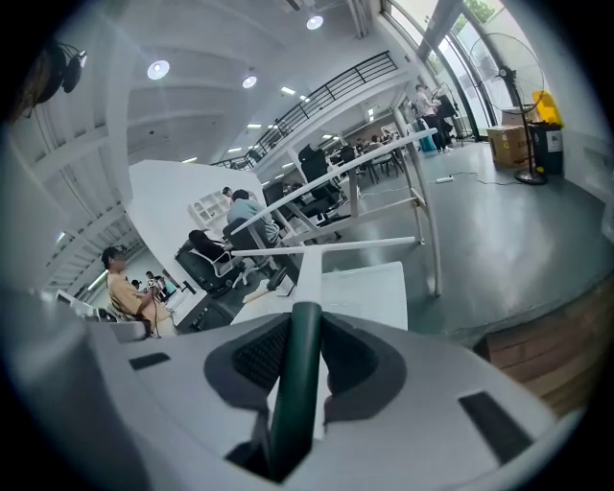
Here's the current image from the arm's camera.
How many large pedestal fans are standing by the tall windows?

There is one pedestal fan by the windows.

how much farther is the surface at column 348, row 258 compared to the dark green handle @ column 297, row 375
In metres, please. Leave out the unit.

1.18

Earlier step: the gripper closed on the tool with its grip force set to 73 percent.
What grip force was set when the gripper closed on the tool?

The grip force was set to 73 percent.

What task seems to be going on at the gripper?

The gripper is holding a squeegee-like tool by its handle, apparently to use it for wiping or to move it.

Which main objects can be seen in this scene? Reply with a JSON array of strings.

["T-shaped tool", "gripper", "white metal rails", "office chairs", "people", "pedestal fan", "cardboard box", "black bin", "ceiling lights", "balcony railing"]

